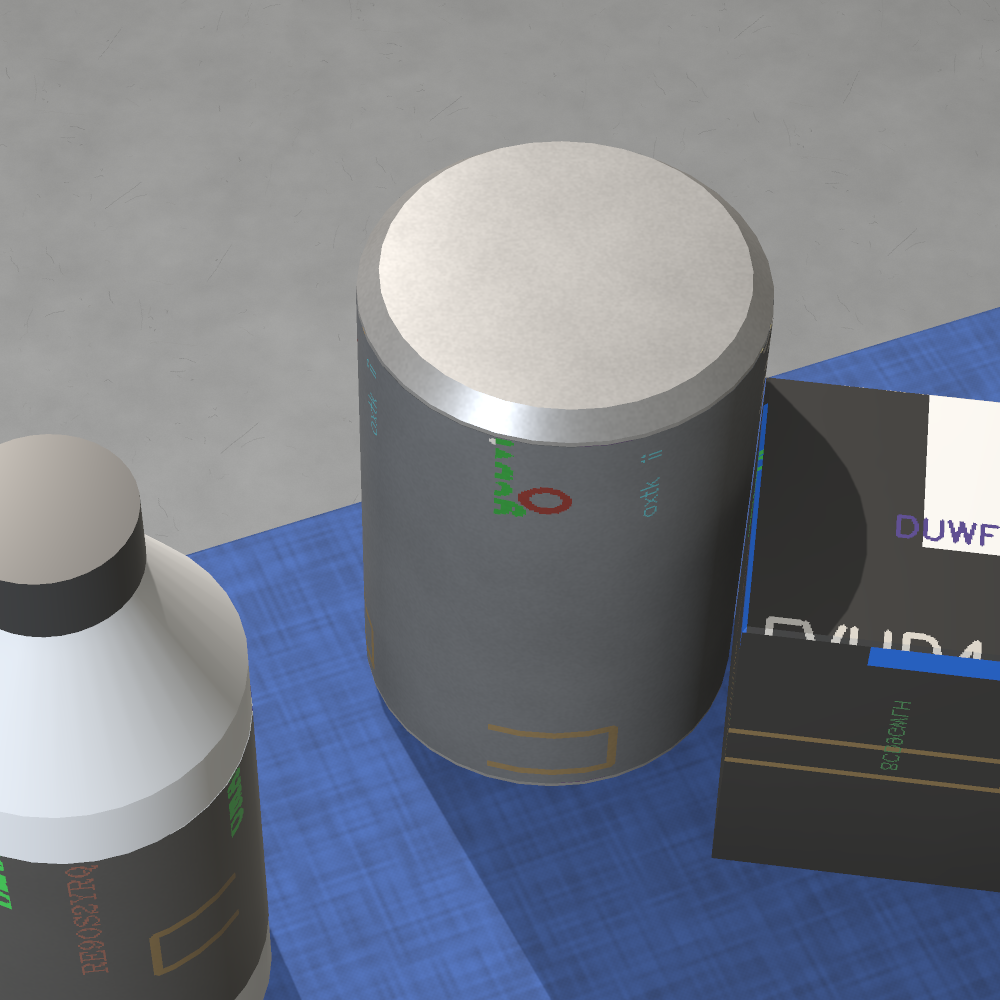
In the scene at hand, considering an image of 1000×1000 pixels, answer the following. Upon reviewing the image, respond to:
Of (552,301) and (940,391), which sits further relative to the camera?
(940,391)

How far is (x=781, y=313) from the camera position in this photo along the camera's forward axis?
6.132ft

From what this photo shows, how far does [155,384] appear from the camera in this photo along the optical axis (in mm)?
1819

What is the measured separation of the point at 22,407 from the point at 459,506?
4.353 feet

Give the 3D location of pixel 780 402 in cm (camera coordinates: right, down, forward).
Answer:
(5.2, -1.8, 54.2)

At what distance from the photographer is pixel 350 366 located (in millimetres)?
1832

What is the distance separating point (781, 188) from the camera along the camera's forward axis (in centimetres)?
194.3

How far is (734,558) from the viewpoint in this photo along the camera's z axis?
550 mm

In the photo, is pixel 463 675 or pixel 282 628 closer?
pixel 463 675

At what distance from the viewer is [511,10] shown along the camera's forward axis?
205.5cm

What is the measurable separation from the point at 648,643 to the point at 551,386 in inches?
2.69

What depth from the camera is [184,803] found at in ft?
1.535

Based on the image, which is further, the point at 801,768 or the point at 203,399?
the point at 203,399

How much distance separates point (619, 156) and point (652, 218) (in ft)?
0.055

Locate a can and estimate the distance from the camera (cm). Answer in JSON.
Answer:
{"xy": [557, 455], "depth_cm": 49.4}

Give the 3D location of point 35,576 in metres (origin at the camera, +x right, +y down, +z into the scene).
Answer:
(-0.070, 0.011, 0.436)

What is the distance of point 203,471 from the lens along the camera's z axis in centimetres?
177.4

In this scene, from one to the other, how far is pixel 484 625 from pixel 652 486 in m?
0.048
